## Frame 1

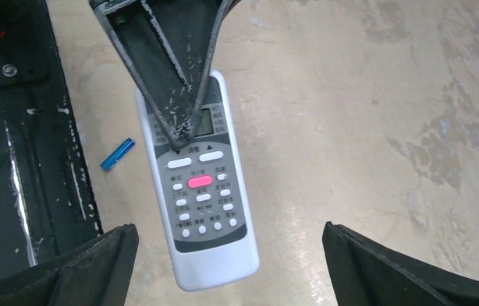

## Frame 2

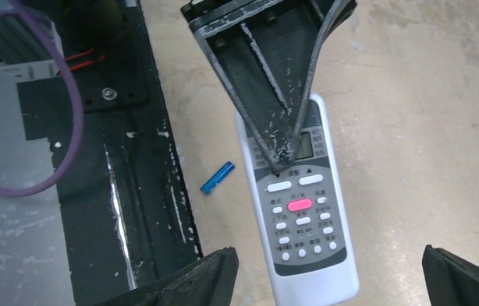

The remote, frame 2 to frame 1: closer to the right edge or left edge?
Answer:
left edge
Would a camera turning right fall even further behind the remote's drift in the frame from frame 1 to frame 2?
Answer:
no
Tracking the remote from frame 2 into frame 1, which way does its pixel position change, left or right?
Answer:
left
